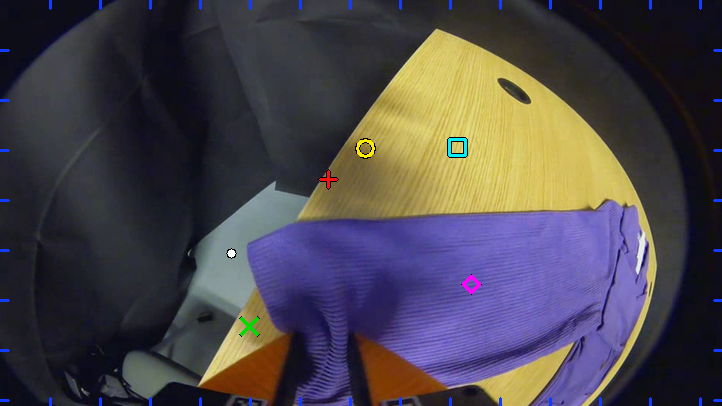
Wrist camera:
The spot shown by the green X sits 12.7 centimeters from the camera.
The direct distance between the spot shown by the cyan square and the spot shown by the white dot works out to 103.1 centimeters.
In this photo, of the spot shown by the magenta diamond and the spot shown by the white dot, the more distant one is the spot shown by the white dot.
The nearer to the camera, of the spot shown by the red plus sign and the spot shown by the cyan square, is the spot shown by the red plus sign.
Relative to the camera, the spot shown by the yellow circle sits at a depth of 18.5 centimeters.
